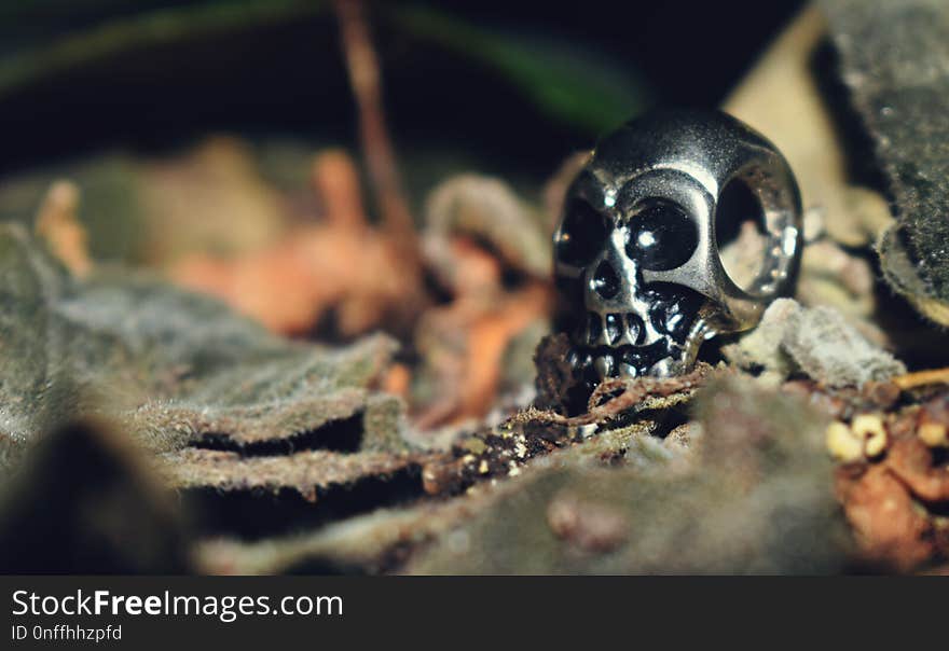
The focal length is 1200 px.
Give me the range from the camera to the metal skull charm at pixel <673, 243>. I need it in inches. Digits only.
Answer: 1.9
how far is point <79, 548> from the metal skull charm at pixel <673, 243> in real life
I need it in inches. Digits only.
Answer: 1.0
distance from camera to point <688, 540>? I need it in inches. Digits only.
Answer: 1.6
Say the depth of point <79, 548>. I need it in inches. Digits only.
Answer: 1.7
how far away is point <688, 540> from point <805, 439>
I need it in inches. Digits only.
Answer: 0.2
